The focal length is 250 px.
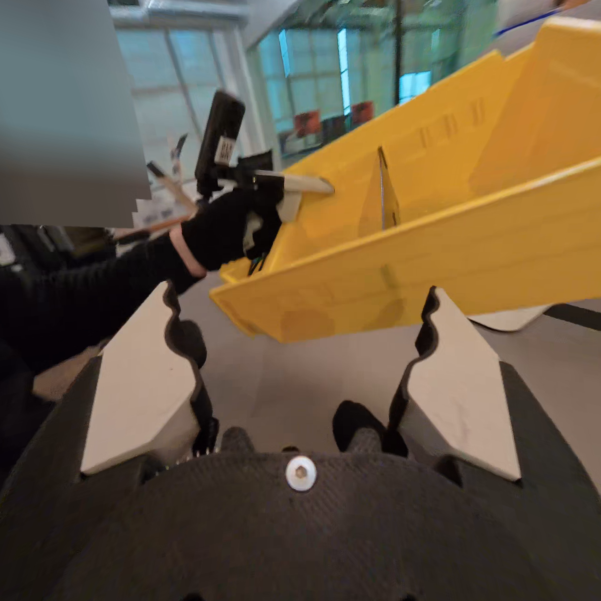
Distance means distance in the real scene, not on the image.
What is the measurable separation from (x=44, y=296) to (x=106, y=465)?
0.409 meters

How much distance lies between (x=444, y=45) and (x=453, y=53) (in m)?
0.190

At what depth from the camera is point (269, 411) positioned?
34.2 cm

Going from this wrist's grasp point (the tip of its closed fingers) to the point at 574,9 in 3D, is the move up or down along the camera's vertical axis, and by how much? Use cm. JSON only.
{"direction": "up", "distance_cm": 46.2}

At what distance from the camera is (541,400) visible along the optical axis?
0.283m

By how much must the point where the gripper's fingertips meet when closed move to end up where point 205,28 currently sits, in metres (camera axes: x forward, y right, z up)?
(3.894, -1.520, 4.348)

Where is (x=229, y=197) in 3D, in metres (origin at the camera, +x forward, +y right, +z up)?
(0.340, -0.096, 0.139)

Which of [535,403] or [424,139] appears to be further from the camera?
[424,139]

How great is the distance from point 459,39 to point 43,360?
5893 mm

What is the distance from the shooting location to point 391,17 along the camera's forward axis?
4.193 m

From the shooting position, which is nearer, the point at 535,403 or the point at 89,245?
the point at 535,403

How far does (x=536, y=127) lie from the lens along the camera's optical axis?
8.57 inches

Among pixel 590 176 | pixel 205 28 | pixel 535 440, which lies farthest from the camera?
pixel 205 28

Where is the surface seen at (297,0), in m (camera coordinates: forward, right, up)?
(3.090, -0.040, 3.677)

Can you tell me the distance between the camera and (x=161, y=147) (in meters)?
4.402

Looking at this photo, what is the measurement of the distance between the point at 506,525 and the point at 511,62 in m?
0.335

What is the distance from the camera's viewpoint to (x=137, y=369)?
0.248 feet

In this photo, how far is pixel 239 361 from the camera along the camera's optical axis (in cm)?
43.8

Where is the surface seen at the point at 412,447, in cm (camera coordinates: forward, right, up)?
(7.0, 3.1, -4.1)

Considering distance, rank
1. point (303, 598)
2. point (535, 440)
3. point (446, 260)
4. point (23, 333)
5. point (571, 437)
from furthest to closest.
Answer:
1. point (23, 333)
2. point (571, 437)
3. point (446, 260)
4. point (535, 440)
5. point (303, 598)

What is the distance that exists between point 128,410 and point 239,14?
5661 millimetres

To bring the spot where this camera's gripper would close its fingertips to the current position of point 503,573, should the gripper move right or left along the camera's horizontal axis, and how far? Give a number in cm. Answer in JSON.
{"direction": "right", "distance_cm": 3.0}

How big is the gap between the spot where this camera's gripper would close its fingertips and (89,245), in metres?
2.313

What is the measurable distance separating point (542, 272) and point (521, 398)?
0.112 meters

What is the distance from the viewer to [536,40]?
0.205m

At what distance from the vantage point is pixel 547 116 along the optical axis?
0.203 metres

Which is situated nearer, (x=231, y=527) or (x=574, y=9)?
(x=231, y=527)
